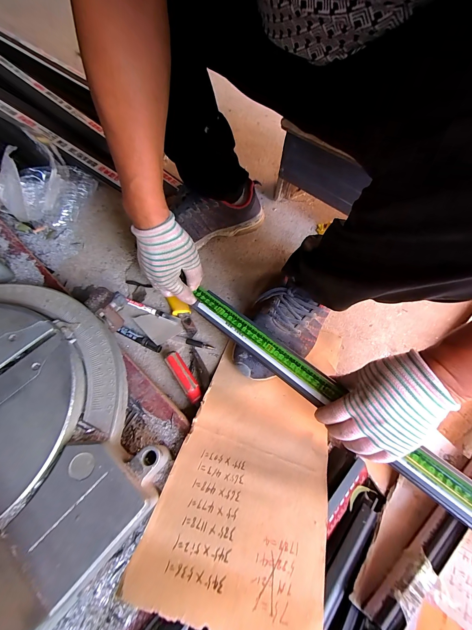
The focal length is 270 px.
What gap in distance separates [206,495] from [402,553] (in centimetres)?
24.7

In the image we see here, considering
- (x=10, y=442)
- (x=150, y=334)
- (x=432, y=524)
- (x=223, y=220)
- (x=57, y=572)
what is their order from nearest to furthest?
1. (x=57, y=572)
2. (x=10, y=442)
3. (x=432, y=524)
4. (x=150, y=334)
5. (x=223, y=220)

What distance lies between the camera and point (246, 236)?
0.607 metres

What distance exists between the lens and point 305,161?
535mm

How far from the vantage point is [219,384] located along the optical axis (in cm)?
42.2

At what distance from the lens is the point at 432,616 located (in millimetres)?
299

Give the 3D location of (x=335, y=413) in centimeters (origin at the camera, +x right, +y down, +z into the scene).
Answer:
(12.1, 11.9, 33.1)

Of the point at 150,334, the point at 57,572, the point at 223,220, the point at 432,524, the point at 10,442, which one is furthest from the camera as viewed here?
the point at 223,220

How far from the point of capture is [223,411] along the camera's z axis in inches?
15.33

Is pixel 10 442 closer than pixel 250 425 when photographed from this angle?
Yes

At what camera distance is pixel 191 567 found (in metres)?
0.267

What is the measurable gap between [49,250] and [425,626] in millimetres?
799

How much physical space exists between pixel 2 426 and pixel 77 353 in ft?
0.346

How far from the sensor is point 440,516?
32.9cm

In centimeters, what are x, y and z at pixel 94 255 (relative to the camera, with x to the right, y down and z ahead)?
(-29.3, -12.3, 56.1)

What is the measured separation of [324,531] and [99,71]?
542 mm

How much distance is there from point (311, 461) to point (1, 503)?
0.347 m

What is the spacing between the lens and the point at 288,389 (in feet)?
1.411

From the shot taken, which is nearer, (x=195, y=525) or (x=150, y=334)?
(x=195, y=525)

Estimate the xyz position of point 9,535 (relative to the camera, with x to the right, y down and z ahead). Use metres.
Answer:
(-0.216, 0.209, 0.258)

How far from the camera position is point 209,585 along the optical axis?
0.258 metres

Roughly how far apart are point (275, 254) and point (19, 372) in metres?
0.478

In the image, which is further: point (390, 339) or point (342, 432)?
point (390, 339)
